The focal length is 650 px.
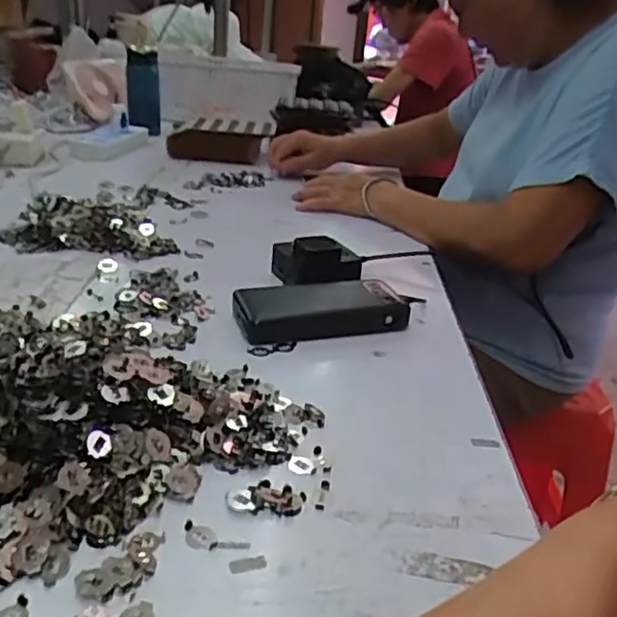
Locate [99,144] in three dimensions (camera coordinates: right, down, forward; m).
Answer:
(-0.362, -0.283, 1.135)

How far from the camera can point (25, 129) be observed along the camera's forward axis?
3.540 feet

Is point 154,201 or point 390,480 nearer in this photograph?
point 390,480

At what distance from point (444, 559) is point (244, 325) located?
0.274m

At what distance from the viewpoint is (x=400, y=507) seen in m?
0.399

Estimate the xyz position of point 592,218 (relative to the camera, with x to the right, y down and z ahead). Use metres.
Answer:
(0.333, -0.105, 0.759)

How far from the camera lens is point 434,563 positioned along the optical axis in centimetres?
36.2

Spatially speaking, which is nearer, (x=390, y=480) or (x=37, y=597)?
(x=37, y=597)

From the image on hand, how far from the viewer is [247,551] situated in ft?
1.187

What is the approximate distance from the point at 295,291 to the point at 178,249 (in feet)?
0.711

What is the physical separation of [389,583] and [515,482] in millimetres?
126

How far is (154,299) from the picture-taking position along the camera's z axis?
0.623 meters

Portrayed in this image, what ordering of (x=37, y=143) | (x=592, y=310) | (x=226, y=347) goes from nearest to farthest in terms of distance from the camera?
(x=226, y=347) → (x=592, y=310) → (x=37, y=143)

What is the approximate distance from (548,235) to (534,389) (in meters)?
0.290

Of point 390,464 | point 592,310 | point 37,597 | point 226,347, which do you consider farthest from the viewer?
point 592,310

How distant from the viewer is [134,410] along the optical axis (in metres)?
0.407

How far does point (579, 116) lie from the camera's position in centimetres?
73.7

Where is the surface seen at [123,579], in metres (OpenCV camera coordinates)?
(-0.094, 0.138, 0.334)

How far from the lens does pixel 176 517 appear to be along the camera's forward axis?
378mm

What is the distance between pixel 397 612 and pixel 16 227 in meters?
0.648

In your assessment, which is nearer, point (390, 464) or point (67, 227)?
point (390, 464)

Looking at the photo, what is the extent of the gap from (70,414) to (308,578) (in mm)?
174

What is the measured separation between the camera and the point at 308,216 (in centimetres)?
92.6
